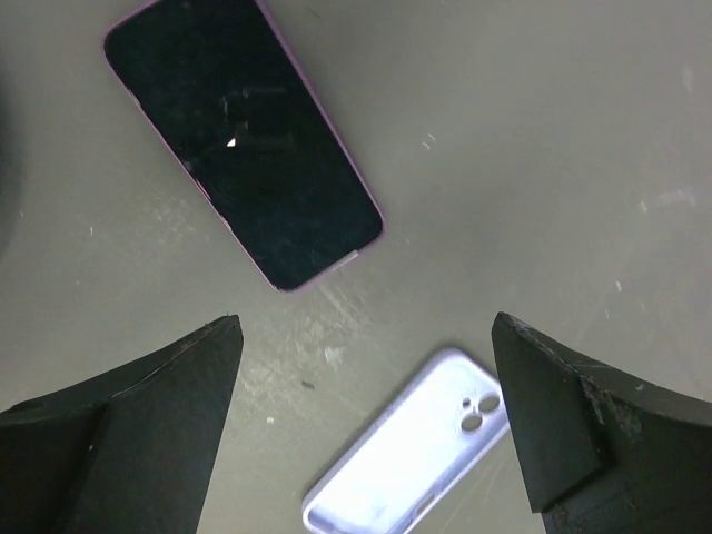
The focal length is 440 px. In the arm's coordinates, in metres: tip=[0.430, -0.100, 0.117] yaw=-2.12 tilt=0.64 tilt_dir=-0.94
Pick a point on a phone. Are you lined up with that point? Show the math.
Phone: at (208, 67)
Where the gripper would land if it went straight down: (319, 257)
Offset right in the picture ≈ -0.048 m
Offset up in the picture ≈ 0.092 m
Picture right, in the arm's axes = (cos(yaw), sin(yaw)) = (cos(-2.12), sin(-2.12)) = (-0.522, -0.853)
Picture up, in the arm's axes = (-sin(yaw), cos(yaw)) = (0.853, -0.522)
Move = offset right * picture right + offset up * picture up = -0.048 * (-0.522, -0.853) + 0.092 * (0.853, -0.522) = (0.104, -0.007) m
New position = tip + move = (0.430, -0.100) + (0.104, -0.007) = (0.534, -0.107) m
Distance to move = sqrt(0.104^2 + (-0.007)^2) = 0.104 m
Lined up (within 0.02 m)? 0.104 >= 0.02, so no
